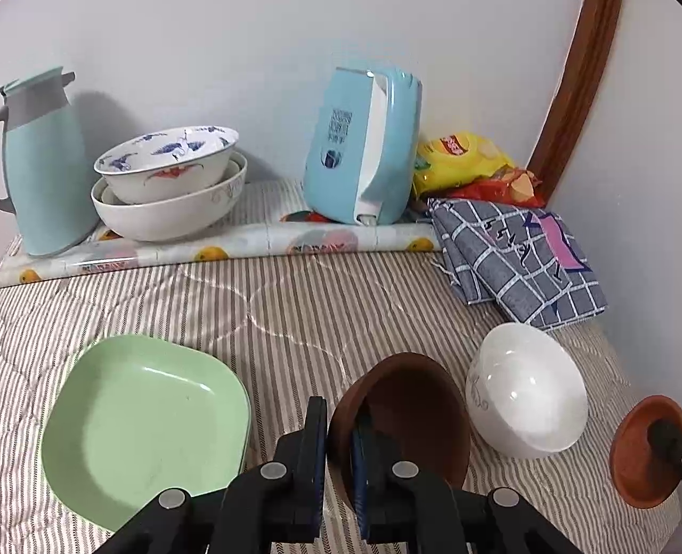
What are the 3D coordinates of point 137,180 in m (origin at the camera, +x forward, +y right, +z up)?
(0.273, -0.201, 0.104)

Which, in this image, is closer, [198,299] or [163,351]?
[163,351]

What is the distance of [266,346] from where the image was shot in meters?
0.277

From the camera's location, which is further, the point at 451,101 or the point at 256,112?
the point at 451,101

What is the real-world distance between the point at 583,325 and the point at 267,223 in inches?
18.33

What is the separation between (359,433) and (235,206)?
0.397 meters

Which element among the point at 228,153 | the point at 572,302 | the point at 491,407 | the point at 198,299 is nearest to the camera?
the point at 491,407

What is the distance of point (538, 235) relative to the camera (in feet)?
1.322

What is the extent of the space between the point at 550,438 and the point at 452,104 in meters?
0.517

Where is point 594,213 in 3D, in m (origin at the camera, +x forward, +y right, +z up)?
(0.496, 0.495, 0.146)

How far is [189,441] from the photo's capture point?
7.52 inches

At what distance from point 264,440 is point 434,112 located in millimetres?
537

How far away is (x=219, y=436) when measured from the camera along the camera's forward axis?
0.646 feet

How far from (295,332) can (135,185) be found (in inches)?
8.79

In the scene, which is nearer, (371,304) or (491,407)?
(491,407)

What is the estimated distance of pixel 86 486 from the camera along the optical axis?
133 millimetres

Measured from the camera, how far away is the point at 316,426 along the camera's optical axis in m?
0.091

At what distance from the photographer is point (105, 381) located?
19.6cm

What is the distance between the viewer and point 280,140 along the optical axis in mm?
469

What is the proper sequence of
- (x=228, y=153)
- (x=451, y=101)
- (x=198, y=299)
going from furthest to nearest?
(x=451, y=101) → (x=228, y=153) → (x=198, y=299)

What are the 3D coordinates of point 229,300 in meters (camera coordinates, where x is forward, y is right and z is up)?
(0.307, -0.108, -0.021)

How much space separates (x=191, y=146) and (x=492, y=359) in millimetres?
450

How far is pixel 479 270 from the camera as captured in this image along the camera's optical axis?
342 mm
